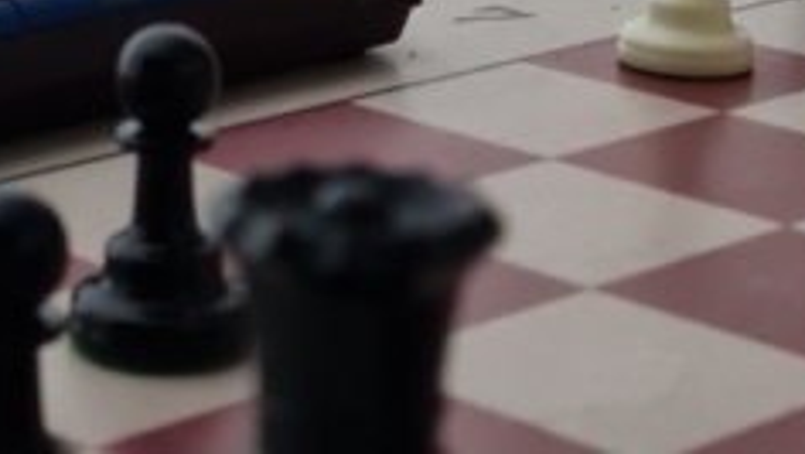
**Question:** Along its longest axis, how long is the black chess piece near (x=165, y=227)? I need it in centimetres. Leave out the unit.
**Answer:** 5.2

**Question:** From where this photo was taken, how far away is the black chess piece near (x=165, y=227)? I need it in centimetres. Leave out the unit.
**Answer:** 56.9

